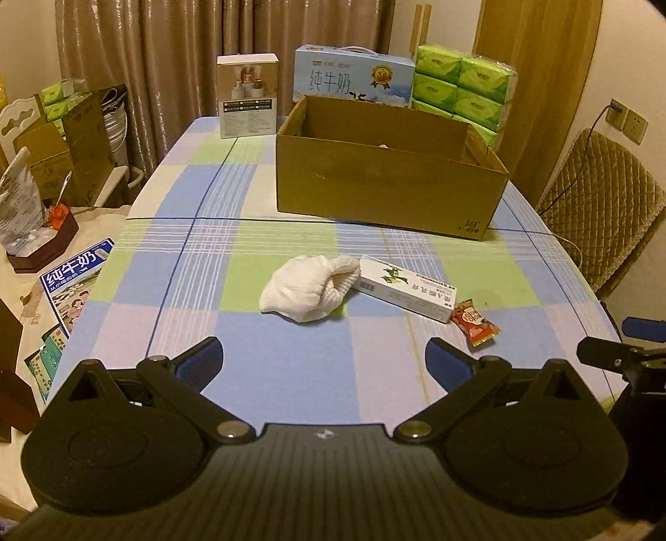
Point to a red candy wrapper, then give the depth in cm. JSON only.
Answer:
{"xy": [475, 321], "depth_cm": 32.4}

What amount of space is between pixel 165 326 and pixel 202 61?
4.802ft

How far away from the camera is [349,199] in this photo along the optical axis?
43.8 cm

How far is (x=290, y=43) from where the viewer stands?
3.988 ft

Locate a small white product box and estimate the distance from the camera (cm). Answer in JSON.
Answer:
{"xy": [248, 100], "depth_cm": 59.2}

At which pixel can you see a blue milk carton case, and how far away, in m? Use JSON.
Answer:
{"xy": [354, 77], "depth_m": 0.602}

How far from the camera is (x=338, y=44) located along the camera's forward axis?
49.79 inches

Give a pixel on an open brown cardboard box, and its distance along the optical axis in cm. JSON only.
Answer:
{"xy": [387, 187], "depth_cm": 41.6}

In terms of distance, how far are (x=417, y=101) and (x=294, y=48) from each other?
34.06 inches

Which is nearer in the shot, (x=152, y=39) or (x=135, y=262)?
(x=135, y=262)

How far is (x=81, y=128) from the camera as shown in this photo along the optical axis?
811mm

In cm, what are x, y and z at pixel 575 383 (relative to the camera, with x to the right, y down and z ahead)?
(7.5, 3.5, 6.5)

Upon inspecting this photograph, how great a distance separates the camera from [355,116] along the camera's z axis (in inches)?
21.20

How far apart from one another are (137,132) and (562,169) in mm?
1951

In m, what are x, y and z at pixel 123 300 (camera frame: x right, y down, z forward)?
(-0.249, 0.042, 0.324)

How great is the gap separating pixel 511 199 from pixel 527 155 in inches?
19.52

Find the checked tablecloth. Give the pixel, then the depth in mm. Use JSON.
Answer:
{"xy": [291, 346], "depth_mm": 311}

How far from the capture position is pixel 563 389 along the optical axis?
6.9 cm

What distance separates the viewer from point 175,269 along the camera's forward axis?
0.37 metres

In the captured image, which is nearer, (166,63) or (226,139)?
(226,139)

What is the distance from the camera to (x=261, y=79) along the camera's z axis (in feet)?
1.85

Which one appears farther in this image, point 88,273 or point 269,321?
point 88,273

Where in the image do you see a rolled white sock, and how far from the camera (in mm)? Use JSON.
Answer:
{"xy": [310, 288], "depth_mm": 307}
